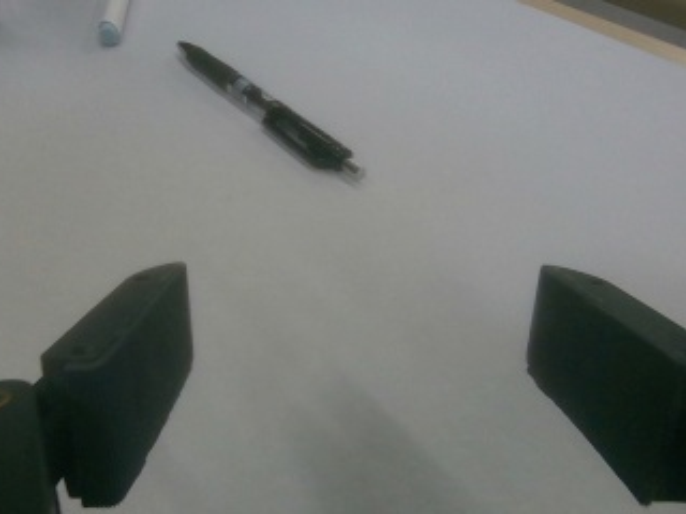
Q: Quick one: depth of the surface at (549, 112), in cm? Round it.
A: Approximately 27 centimeters
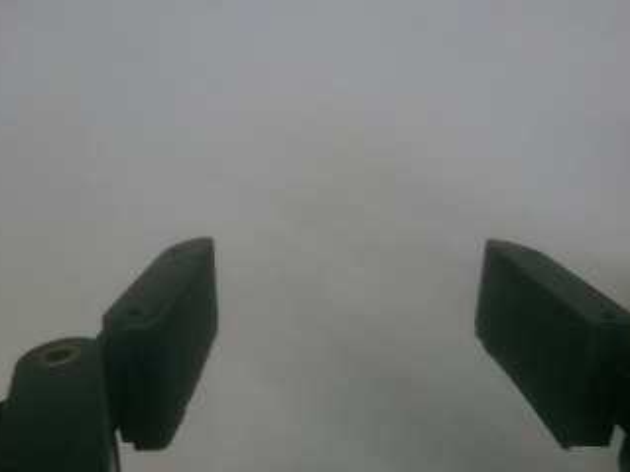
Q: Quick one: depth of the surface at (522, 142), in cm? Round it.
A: Approximately 20 centimeters
